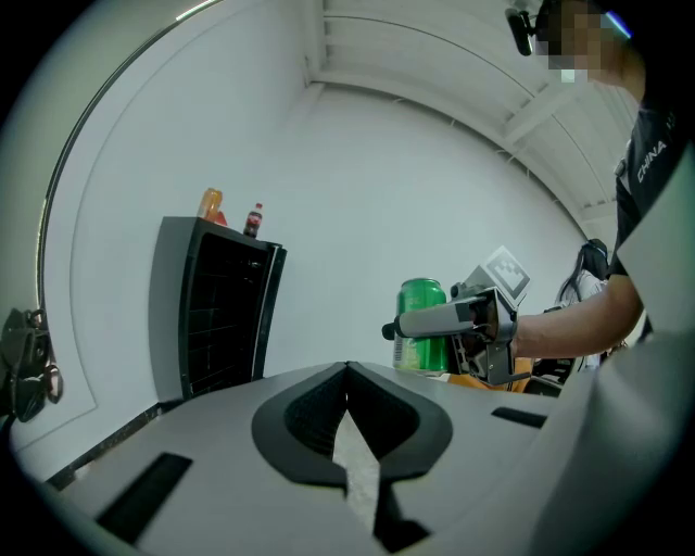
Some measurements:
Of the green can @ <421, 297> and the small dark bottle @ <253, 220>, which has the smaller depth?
The green can.
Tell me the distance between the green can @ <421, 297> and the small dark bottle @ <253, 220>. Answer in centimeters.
71.0 cm.
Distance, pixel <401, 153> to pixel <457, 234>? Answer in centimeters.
73.1 cm.
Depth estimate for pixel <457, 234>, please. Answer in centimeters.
103.1 cm.
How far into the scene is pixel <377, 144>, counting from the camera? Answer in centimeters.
101.9 cm.
